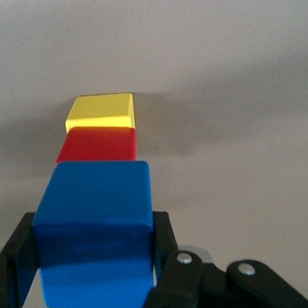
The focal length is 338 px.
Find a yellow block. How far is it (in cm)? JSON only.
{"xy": [99, 111], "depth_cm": 26.5}
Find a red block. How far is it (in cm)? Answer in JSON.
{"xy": [97, 146], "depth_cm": 22.5}
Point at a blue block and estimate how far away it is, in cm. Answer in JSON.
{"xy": [92, 231], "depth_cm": 13.3}
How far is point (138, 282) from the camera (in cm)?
13.9
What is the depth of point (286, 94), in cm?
28.0
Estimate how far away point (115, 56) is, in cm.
27.8
